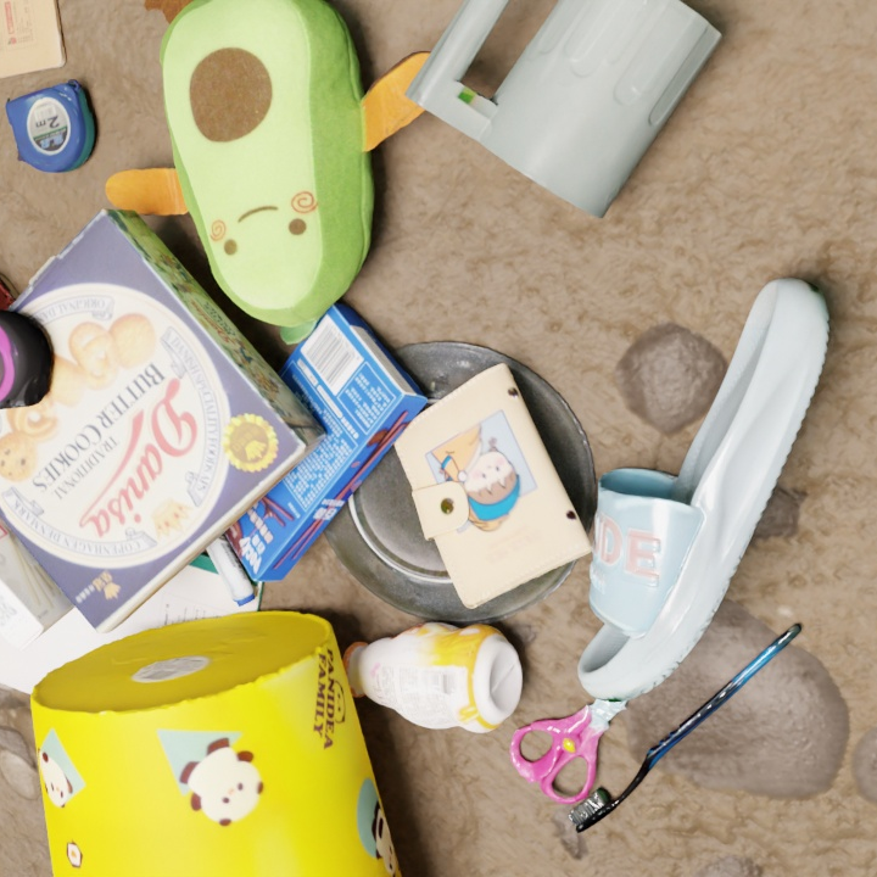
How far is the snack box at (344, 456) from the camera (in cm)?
68.3
